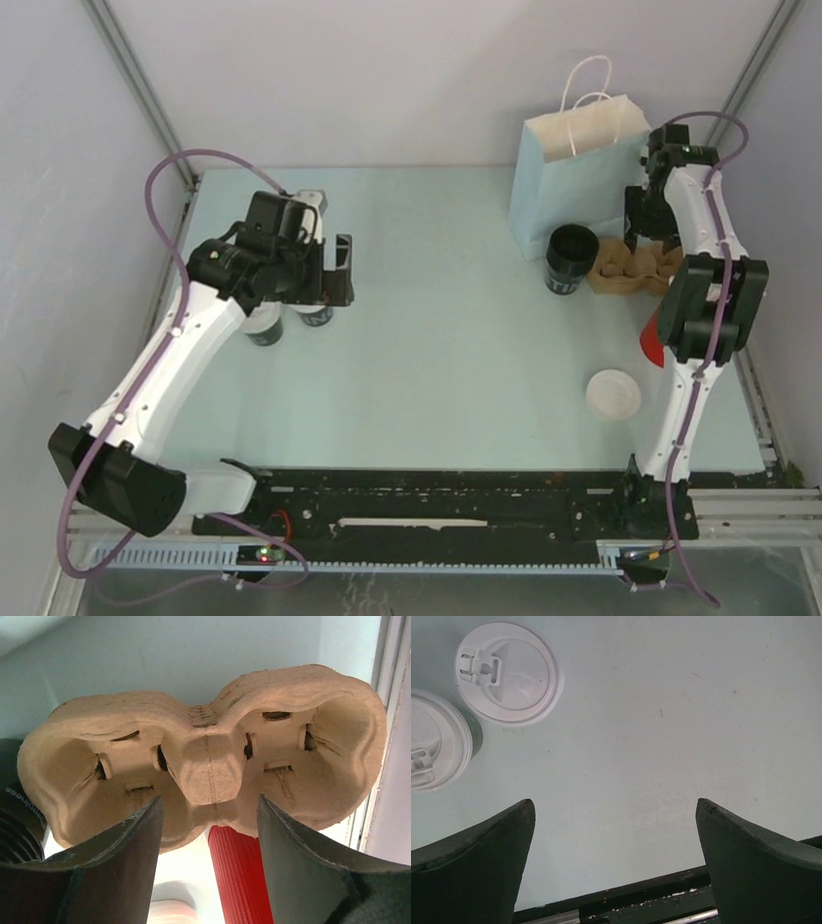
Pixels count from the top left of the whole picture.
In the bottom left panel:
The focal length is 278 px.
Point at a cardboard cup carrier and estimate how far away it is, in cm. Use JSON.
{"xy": [208, 757], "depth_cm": 16.3}
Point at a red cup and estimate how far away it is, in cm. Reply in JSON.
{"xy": [239, 872], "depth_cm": 23.2}
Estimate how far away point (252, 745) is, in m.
0.204
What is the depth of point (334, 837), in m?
0.359
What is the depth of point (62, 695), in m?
0.205
